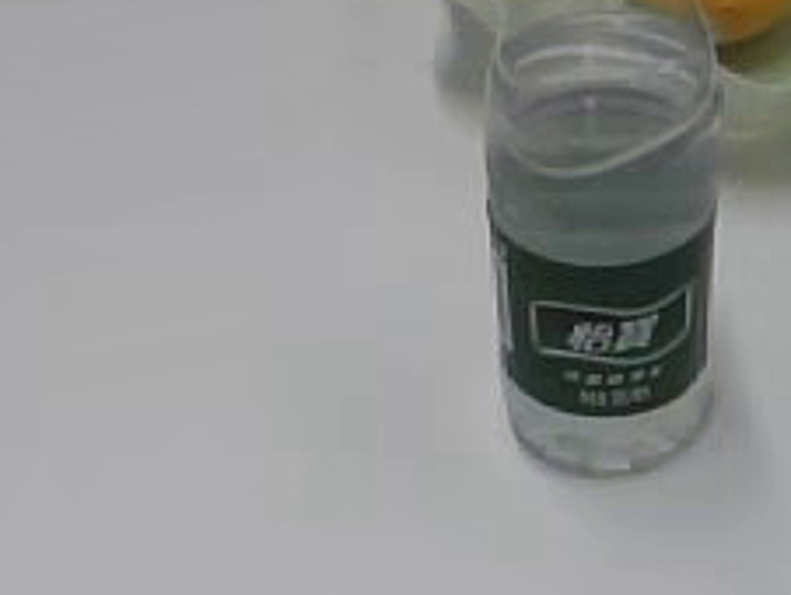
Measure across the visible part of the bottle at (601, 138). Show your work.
True size: about 5.5 cm
Edge pixels: (488, 138), (715, 138)
Apparent size = 715 - 488 = 227 px
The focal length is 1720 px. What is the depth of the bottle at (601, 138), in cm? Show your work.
Distance = focal length * true size / apparent size = 1720 * 5.5 / 227 = 41.7 cm
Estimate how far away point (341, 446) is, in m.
0.50
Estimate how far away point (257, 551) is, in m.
0.47
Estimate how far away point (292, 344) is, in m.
0.53
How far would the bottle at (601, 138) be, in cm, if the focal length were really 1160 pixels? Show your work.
Distance = focal length * true size / apparent size = 1160 * 5.5 / 227 = 28.1 cm
